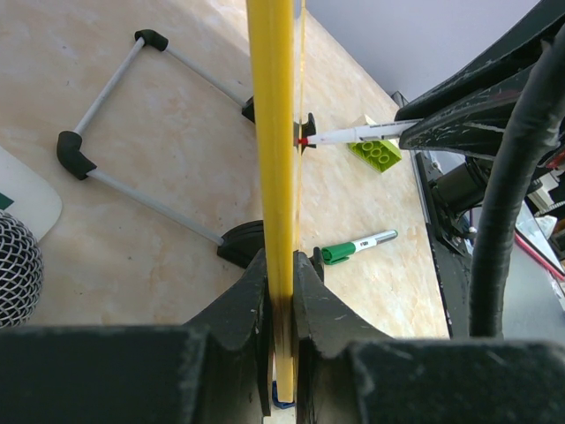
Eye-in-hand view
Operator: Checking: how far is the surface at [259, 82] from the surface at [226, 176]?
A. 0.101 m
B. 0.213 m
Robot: B. 0.213 m
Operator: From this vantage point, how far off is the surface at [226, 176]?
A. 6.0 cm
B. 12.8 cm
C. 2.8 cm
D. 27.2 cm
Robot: D. 27.2 cm
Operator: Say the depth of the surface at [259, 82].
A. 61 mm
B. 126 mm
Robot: A. 61 mm
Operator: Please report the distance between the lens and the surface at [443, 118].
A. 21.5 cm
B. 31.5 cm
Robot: A. 21.5 cm
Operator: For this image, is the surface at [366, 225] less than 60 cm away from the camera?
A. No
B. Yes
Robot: B. Yes
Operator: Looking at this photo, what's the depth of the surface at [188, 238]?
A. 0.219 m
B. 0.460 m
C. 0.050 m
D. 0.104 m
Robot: A. 0.219 m
